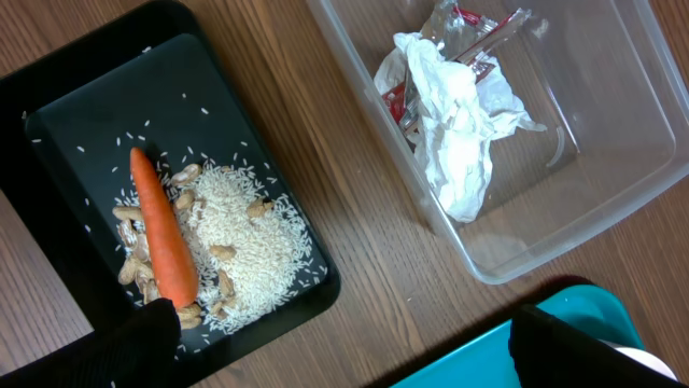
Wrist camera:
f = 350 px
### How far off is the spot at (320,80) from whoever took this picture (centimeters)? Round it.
31

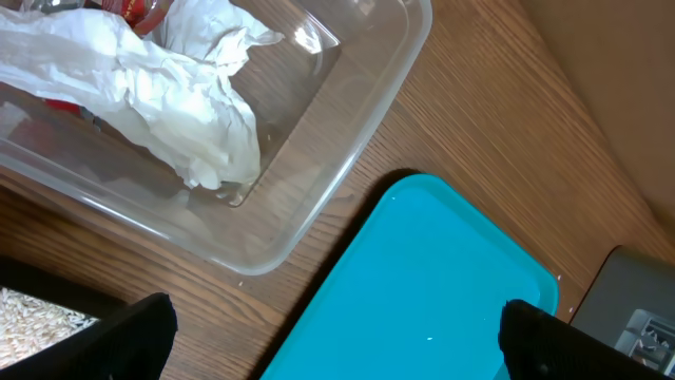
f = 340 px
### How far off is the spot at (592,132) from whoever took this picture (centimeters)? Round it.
41

